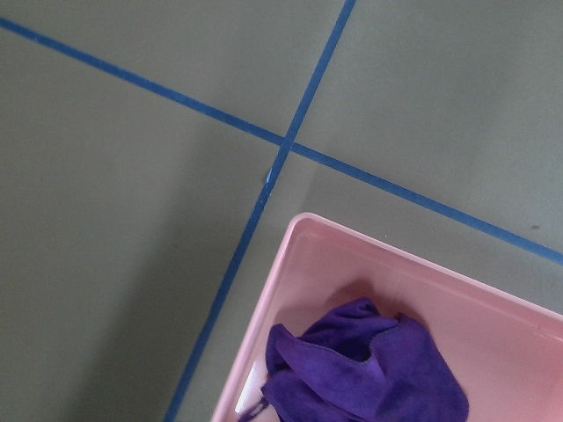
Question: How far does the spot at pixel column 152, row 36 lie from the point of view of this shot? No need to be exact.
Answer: The spot at pixel column 152, row 36 is at a depth of 43 centimetres.

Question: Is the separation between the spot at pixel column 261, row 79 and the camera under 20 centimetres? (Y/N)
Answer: N

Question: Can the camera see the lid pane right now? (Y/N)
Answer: N

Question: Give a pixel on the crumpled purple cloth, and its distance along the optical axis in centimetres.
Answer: column 369, row 369, 35 centimetres

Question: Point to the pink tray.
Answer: column 423, row 282

